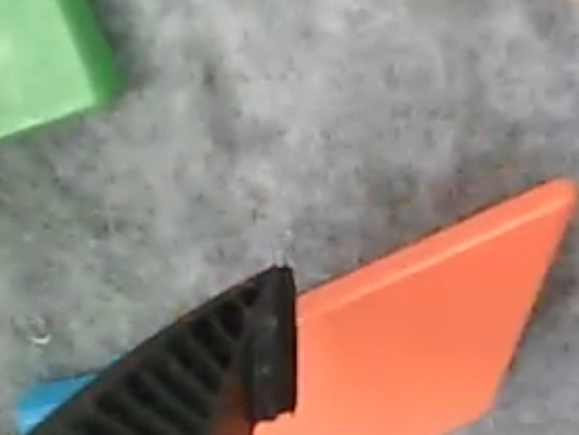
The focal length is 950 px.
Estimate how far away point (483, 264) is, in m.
0.132
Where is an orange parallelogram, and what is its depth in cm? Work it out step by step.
Location: (408, 339)
Endpoints: (367, 267), (443, 432)
Size in pixels = sqrt((443 - 367)^2 + (432 - 267)^2) = 182 px
Real size ≈ 2.8 cm
Depth = focal length * real size / size in pixels = 950 * 2.8 / 182 = 14.6 cm
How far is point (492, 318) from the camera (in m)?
0.134
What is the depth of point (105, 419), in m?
0.095
